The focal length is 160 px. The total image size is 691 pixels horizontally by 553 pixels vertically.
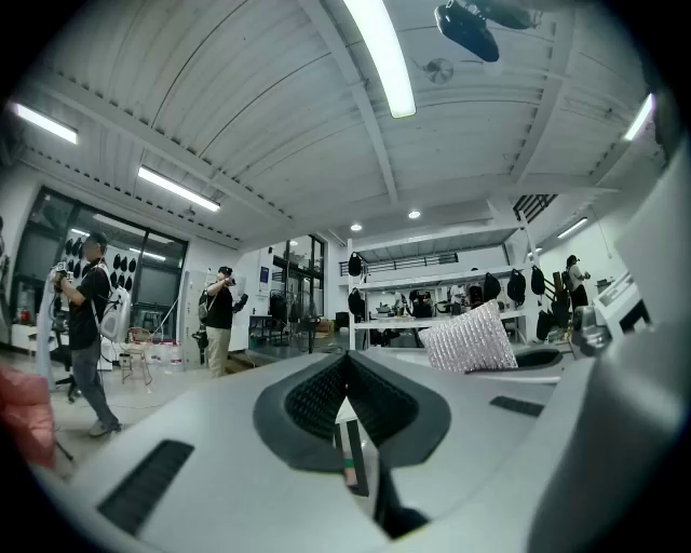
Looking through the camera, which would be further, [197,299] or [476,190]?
[197,299]

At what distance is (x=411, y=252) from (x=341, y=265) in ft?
21.512

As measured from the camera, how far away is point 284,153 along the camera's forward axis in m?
1.606

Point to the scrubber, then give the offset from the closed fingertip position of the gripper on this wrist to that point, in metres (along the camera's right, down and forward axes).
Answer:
(469, 337), offset (0.107, 0.006, 0.013)

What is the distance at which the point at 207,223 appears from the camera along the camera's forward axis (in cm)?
277.9

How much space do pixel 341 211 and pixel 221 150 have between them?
1.965 m

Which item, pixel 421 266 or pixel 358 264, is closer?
pixel 358 264

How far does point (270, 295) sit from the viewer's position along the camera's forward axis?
471.6 centimetres

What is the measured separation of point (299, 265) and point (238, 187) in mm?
4465

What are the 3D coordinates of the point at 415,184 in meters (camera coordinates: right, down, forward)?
(1.054, -1.344, 2.161)

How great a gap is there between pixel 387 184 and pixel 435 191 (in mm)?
845

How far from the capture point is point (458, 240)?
161.3 centimetres

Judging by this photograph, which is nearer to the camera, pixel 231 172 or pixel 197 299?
pixel 231 172

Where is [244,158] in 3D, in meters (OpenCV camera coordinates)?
(-1.231, -1.410, 1.556)

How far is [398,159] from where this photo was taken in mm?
1741

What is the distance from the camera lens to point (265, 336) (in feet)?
13.415

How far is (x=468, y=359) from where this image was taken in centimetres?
11.9

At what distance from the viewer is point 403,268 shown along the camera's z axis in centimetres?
746.4
